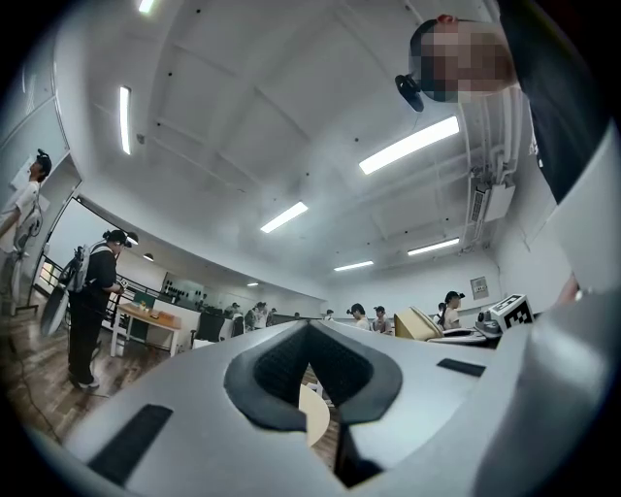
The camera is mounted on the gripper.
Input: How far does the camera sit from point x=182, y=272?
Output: Approximately 526.3 cm.
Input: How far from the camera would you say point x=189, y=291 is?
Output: Approximately 617.0 cm.
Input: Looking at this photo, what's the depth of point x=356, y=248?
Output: Approximately 455.4 cm.
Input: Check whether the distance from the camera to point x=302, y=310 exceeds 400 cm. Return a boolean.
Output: True
